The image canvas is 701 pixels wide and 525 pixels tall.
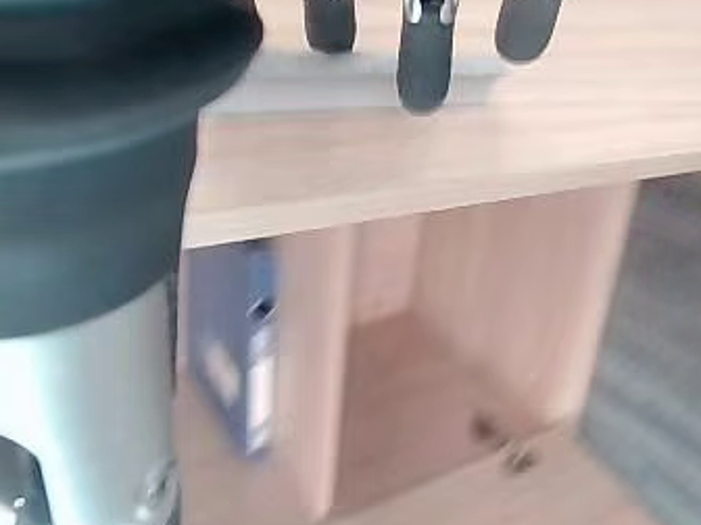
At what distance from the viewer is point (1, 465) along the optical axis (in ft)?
0.26

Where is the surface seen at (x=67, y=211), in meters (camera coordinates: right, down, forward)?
(-0.028, -0.005, 0.062)

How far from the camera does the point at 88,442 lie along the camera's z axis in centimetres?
7.9

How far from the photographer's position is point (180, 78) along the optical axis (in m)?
0.06

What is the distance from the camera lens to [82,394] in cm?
7.6

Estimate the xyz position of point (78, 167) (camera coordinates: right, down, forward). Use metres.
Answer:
(-0.026, -0.009, 0.060)

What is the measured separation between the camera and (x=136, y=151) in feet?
0.21

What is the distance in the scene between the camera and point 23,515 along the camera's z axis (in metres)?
0.08

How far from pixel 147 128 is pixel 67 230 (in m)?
0.01

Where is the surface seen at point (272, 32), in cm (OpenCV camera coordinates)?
(-2.3, -6.8, 19.0)

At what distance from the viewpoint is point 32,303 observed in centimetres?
6.6

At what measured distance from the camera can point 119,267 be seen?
7.0 cm

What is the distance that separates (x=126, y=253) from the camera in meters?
0.07
